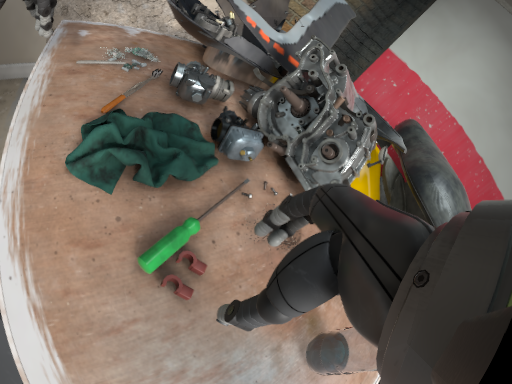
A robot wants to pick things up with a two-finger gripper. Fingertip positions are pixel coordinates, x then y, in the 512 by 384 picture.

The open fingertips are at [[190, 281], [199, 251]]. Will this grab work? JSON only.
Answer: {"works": true}

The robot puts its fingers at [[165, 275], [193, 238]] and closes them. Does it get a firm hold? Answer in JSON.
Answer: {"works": false, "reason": "blocked"}

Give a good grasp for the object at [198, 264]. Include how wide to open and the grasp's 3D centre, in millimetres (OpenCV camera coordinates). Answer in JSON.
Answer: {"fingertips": [[186, 276], [198, 253]], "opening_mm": 29, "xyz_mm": [-65, 75, 215]}

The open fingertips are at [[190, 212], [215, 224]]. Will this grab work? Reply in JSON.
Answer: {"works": true}

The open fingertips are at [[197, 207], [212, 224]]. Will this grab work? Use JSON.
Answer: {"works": true}

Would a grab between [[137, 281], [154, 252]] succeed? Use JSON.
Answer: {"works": false, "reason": "misses"}

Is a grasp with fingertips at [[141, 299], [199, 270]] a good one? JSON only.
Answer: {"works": false, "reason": "blocked"}

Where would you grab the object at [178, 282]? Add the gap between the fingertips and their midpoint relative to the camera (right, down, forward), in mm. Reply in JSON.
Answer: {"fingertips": [[167, 302], [184, 274]], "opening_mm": 35, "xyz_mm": [-76, 92, 191]}

